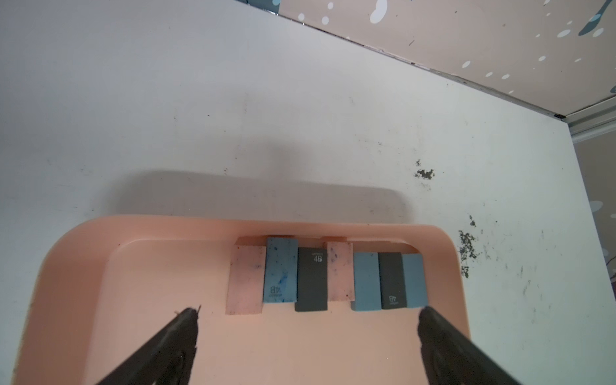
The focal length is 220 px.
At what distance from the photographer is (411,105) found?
0.895 ft

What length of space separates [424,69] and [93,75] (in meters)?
0.354

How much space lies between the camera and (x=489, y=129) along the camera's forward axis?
31.3 centimetres

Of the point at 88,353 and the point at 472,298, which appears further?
the point at 472,298

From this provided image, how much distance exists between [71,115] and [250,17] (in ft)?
0.567

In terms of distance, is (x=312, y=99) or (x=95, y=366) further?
(x=312, y=99)

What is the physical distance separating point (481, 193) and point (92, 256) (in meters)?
0.376

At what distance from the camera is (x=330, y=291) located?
0.178 metres

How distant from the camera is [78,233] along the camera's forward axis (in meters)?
0.115

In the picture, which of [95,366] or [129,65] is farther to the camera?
[129,65]

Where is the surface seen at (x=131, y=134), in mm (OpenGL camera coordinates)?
(-133, 41, -168)

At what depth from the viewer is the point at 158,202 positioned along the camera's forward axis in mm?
163

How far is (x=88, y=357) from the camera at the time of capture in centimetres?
13.2

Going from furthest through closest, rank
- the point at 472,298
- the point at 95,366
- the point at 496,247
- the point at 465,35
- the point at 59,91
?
the point at 465,35 > the point at 496,247 > the point at 472,298 > the point at 59,91 > the point at 95,366

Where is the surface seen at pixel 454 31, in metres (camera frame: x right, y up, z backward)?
(0.189, 0.193, -0.285)

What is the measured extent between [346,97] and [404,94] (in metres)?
0.085

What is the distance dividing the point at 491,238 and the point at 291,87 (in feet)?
0.931

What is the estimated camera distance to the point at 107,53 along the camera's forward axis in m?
0.176

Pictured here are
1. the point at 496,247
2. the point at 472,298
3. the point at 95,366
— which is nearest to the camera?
the point at 95,366

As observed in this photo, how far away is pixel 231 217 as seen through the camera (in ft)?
0.582

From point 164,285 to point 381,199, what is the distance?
0.195m

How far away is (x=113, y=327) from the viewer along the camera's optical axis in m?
0.139

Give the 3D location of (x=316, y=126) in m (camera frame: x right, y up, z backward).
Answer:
(0.009, 0.062, -0.223)
